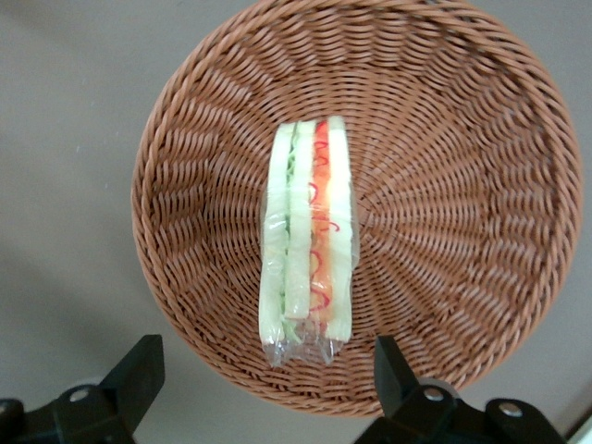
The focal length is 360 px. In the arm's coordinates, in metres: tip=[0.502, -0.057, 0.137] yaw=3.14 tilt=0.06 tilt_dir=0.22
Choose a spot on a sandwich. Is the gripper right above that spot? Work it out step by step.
Sandwich: at (311, 240)
Spot straight below the gripper: (274, 331)
Error right in the picture ≈ 0.017 m
Error up in the picture ≈ 0.039 m
Picture right, in the arm's axes = (cos(yaw), sin(yaw)) = (cos(3.14), sin(3.14)) = (-1.000, 0.002)
Picture up, in the arm's axes = (-sin(yaw), cos(yaw)) = (-0.002, -1.000)
Move = error right × picture right + error up × picture up = 0.017 × (-1.000, 0.002) + 0.039 × (-0.002, -1.000) = (-0.017, -0.039) m
Target = tip + move = (0.502, -0.057) + (-0.017, -0.039) = (0.485, -0.096) m
Length of the move = √((-0.017)² + (-0.039)²) = 0.043 m
Lined up (within 0.02 m)? 0.043 ≥ 0.02, so no
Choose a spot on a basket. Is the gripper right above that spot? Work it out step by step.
Basket: at (444, 185)
Spot straight below the gripper: (274, 331)
Error right in the picture ≈ 0.114 m
Error up in the picture ≈ 0.062 m
Picture right, in the arm's axes = (cos(yaw), sin(yaw)) = (cos(3.14), sin(3.14)) = (-1.000, 0.002)
Picture up, in the arm's axes = (-sin(yaw), cos(yaw)) = (-0.002, -1.000)
Move = error right × picture right + error up × picture up = 0.114 × (-1.000, 0.002) + 0.062 × (-0.002, -1.000) = (-0.114, -0.062) m
Target = tip + move = (0.502, -0.057) + (-0.114, -0.062) = (0.388, -0.119) m
Length of the move = √((-0.114)² + (-0.062)²) = 0.130 m
Lined up (within 0.02 m)? 0.130 ≥ 0.02, so no
